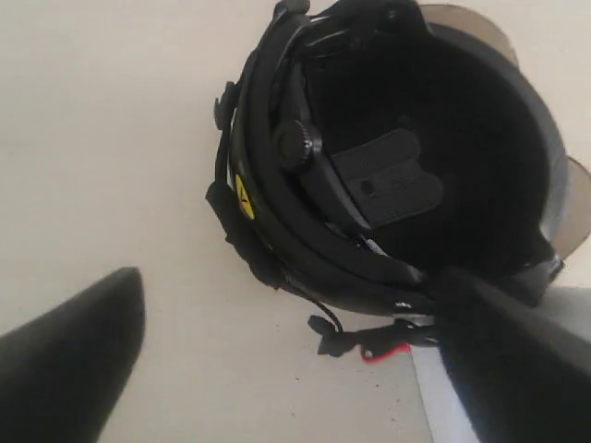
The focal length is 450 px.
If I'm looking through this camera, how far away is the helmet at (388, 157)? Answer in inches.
About 15.9 inches from the camera.
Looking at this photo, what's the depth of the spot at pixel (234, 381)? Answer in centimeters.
Maybe 35.4 centimeters.
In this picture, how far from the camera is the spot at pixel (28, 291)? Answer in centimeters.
Roughly 34.2 centimeters.
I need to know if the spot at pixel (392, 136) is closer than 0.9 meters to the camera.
Yes
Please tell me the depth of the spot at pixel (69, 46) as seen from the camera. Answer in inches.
Approximately 16.5 inches.
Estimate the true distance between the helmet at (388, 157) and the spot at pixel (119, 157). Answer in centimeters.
That's roughly 23.4 centimeters.
